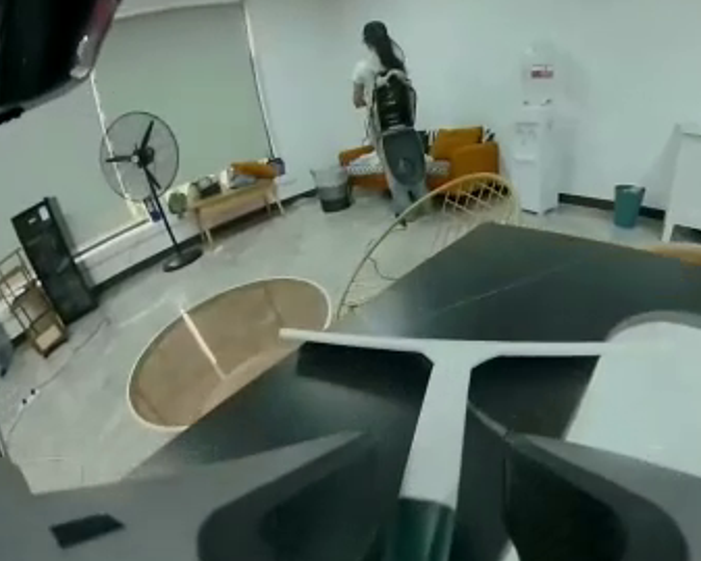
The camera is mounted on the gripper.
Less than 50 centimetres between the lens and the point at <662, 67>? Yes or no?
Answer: no
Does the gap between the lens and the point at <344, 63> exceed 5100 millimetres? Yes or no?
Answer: no
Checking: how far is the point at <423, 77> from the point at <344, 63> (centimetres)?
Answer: Straight line: 130.3 centimetres.
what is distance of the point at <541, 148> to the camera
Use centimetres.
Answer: Depth: 182.0 centimetres.
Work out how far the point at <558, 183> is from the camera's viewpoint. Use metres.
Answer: Depth: 1.993 metres.
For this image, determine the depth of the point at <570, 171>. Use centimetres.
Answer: Looks like 201.6 centimetres.
